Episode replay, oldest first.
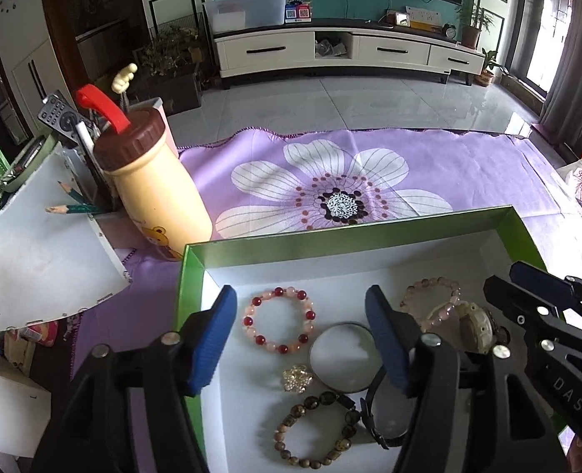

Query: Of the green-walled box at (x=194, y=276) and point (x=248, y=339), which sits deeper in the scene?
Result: Point (x=248, y=339).
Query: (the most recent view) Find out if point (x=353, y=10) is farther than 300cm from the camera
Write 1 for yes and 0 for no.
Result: 0
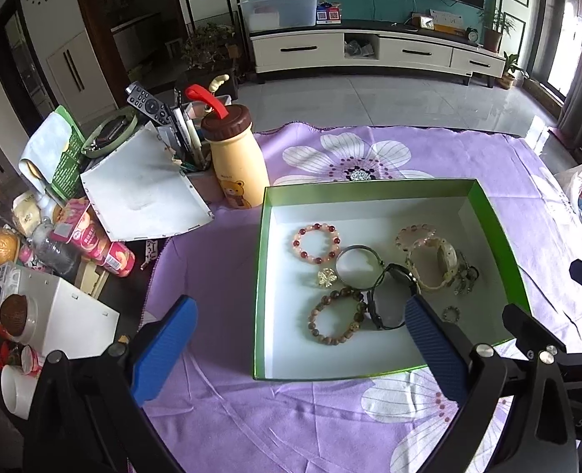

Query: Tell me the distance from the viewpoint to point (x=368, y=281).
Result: 28.9cm.
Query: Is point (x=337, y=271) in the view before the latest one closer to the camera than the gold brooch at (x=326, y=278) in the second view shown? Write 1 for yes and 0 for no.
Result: 1
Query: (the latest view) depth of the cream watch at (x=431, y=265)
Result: 28.6cm.
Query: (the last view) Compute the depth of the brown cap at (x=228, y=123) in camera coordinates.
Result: 26.5cm.
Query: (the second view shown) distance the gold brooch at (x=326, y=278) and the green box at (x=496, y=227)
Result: 21.6cm.
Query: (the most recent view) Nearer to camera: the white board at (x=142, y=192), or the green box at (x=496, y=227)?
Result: The green box.
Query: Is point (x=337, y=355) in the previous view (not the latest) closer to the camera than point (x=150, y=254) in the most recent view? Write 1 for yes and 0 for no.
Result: 1
